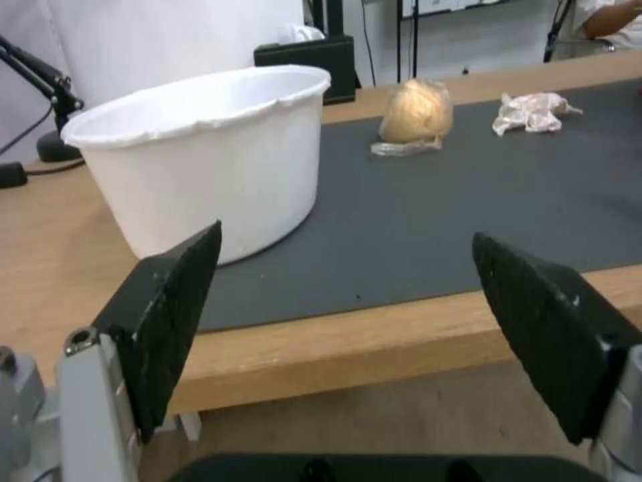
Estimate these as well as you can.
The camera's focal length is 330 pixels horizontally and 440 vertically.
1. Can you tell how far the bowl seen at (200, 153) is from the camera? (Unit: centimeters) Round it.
Approx. 22 cm
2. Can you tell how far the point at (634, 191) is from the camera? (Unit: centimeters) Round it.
Approx. 29 cm
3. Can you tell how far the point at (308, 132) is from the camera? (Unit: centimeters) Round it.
Approx. 27 cm
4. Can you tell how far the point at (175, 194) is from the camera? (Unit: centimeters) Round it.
Approx. 23 cm
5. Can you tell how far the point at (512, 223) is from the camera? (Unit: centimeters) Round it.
Approx. 27 cm
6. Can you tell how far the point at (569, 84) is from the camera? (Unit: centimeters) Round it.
Approx. 59 cm
